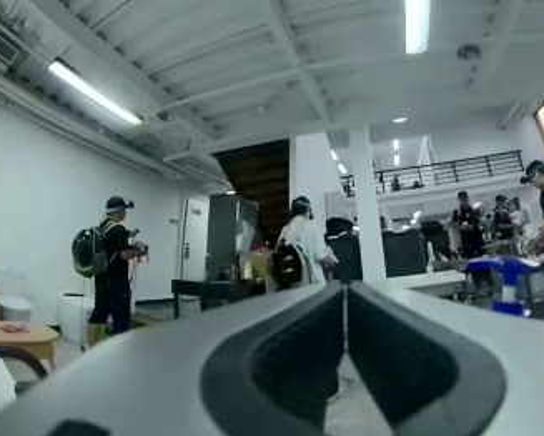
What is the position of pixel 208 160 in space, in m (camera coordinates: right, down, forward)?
(-1.062, -0.911, 4.184)

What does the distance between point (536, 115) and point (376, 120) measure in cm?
429.6

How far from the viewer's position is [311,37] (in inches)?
70.64

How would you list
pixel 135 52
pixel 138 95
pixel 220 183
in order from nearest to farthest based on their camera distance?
pixel 135 52
pixel 138 95
pixel 220 183

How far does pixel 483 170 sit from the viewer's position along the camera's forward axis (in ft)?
12.130

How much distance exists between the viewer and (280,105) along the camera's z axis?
2.891m

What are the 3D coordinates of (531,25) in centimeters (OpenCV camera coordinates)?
(230.5, -169.9, 102.7)

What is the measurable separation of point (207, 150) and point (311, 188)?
1.621m

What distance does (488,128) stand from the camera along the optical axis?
3.497 metres

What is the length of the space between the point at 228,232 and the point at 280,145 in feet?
4.512

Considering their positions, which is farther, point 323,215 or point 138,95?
point 323,215

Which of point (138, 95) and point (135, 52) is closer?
point (135, 52)

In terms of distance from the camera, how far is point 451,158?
3.776 meters

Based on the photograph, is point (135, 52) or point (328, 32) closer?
point (328, 32)

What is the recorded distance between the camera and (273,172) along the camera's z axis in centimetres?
389.5

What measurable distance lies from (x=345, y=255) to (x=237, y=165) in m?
2.206

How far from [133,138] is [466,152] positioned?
5791 millimetres

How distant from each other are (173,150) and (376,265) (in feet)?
11.206

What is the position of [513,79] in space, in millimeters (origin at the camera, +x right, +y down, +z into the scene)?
(2833, -1576, 1764)

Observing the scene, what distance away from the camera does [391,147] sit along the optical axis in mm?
4224

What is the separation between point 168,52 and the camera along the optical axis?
2.098 m

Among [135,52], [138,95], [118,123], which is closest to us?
[135,52]

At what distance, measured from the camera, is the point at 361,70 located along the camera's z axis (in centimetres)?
213.6
